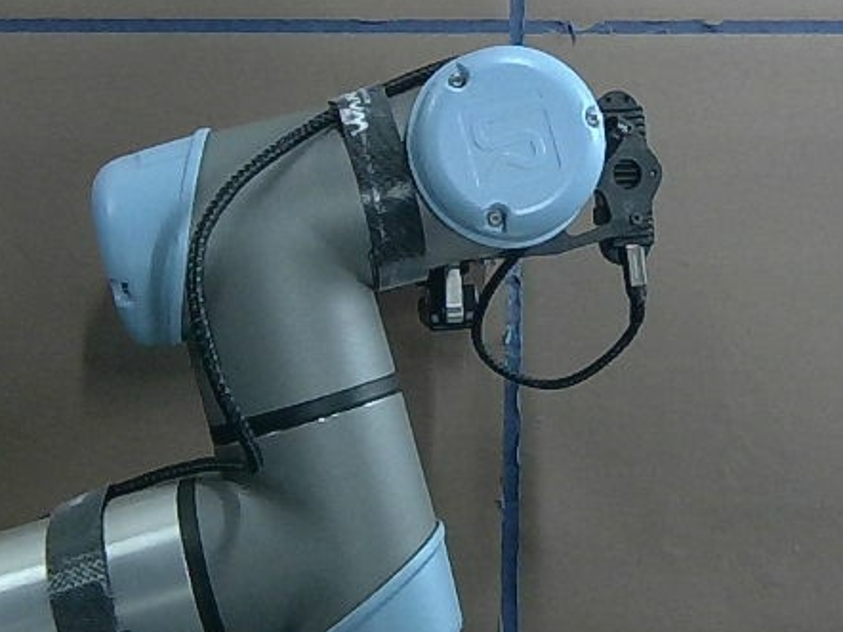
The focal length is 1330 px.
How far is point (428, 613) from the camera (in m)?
0.50
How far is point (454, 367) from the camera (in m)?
0.82
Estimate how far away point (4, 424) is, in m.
0.80
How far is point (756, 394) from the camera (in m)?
0.81
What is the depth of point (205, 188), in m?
0.49
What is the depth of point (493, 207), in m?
0.50
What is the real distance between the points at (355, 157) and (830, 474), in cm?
41.4
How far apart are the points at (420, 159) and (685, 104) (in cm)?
41.0
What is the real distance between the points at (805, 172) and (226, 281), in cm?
46.6
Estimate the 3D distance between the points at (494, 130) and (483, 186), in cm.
2.1
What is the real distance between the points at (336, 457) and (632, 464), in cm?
33.6
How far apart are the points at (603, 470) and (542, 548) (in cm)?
5.8
